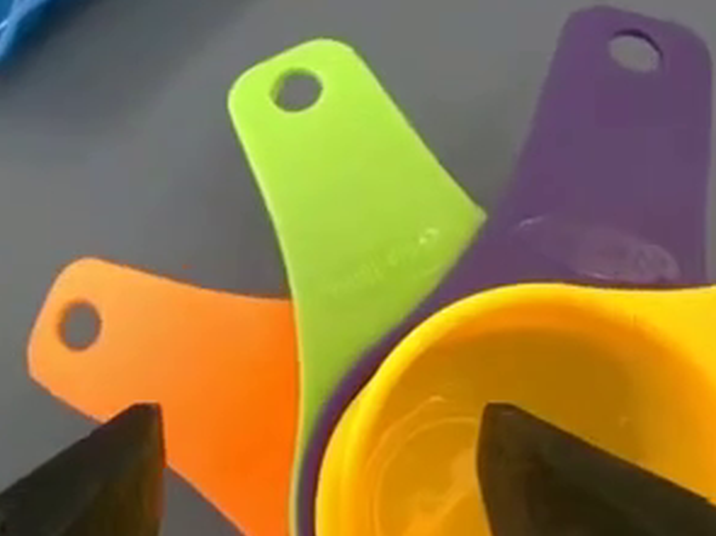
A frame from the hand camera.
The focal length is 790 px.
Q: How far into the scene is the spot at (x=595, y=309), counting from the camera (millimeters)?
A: 116
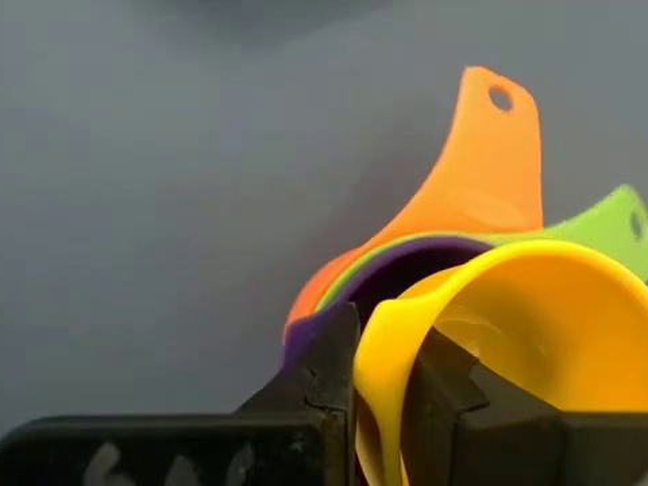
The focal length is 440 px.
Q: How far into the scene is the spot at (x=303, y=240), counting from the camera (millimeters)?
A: 162
